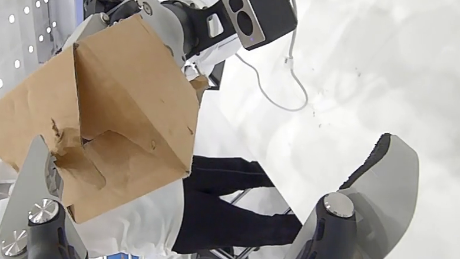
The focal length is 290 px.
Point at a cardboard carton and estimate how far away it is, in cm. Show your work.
Position in the image: (113, 108)
Edge pixels: (47, 62), (149, 191)
Apparent size = √((149 - 47)² + (191 - 62)²) = 164 px
Actual size ≈ 7.8 cm
Distance = focal length · actual size / apparent size = 290 · 7.8 / 164 = 13.8 cm
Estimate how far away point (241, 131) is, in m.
0.67
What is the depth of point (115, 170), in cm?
14.9
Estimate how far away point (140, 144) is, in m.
0.14
